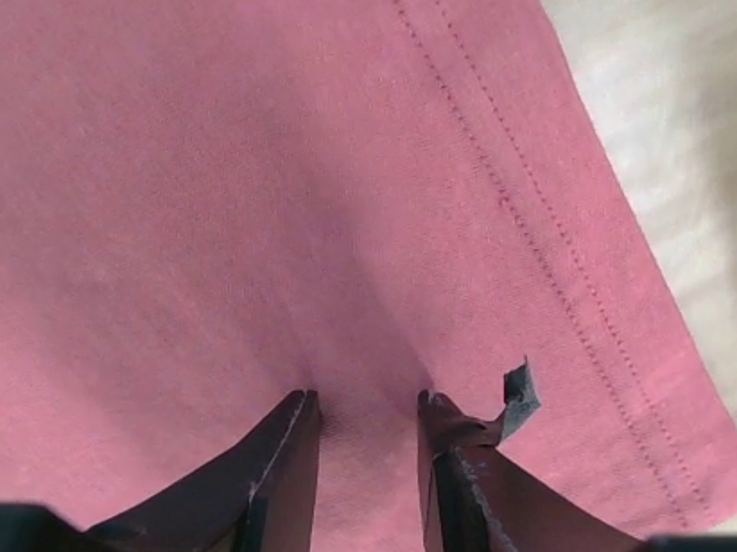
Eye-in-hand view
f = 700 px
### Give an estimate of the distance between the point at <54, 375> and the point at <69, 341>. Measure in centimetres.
0.9 centimetres.

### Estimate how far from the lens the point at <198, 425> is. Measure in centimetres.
15.2 centimetres.

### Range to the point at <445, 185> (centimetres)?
13.8 centimetres.

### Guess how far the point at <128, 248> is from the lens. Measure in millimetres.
140 millimetres.

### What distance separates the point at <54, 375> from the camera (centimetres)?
14.8 centimetres.

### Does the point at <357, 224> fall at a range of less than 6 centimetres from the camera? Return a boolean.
False

